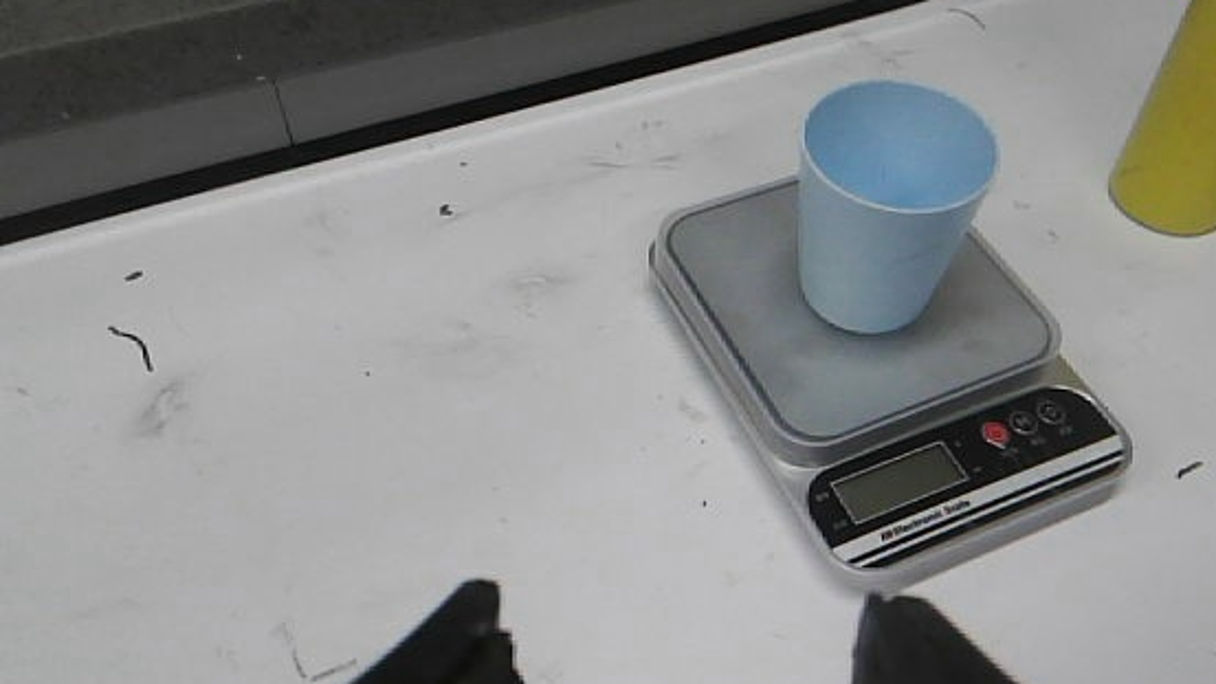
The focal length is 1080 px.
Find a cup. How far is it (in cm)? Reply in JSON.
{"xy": [896, 155], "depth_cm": 45.1}
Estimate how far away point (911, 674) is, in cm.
10.6
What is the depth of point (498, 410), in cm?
47.4
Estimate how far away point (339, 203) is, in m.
0.547
